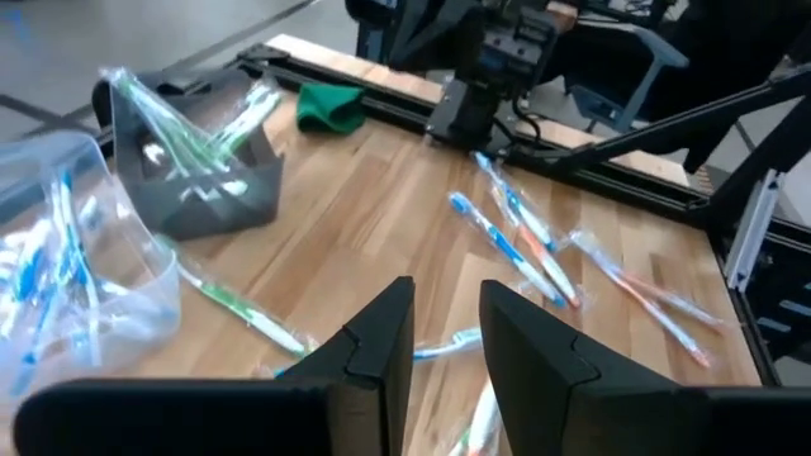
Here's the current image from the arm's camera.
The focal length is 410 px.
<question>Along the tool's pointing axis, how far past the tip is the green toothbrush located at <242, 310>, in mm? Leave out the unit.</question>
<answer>207</answer>
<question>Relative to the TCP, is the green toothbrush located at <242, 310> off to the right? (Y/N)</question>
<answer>N.</answer>
